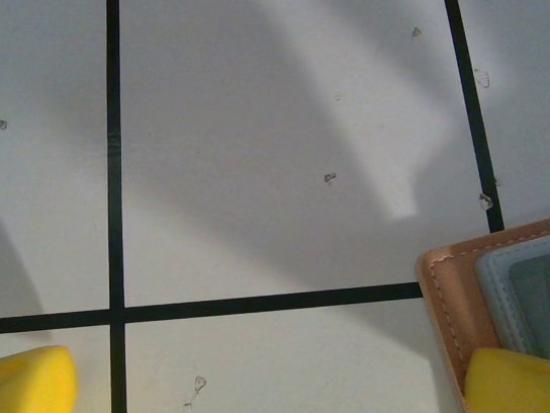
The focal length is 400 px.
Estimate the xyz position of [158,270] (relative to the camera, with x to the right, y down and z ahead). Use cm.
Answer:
(-3.0, 1.7, 10.3)

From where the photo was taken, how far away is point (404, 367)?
97 mm

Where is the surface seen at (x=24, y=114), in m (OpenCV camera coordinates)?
(-0.072, -0.026, 0.113)

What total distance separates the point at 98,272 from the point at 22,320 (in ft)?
0.075

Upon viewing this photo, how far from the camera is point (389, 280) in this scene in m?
0.102

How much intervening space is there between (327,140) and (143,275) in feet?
0.200

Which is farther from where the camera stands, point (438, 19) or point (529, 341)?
point (438, 19)

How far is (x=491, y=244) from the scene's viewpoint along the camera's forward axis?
103mm

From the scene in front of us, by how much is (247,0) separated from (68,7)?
5.4 cm

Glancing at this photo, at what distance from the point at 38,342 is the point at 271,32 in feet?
0.346

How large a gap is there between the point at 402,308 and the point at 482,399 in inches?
1.01

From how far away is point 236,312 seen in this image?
10.0 centimetres

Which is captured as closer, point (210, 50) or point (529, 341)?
point (529, 341)

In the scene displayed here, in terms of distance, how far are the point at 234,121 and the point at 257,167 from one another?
0.048 ft

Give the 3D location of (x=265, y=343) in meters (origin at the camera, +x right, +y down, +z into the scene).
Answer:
(-0.002, 0.034, 0.099)

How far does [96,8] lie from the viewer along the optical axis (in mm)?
120

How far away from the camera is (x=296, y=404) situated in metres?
0.095

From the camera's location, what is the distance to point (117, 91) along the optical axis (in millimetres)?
114

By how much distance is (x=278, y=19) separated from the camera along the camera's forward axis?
119mm

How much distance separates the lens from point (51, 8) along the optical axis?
0.395ft
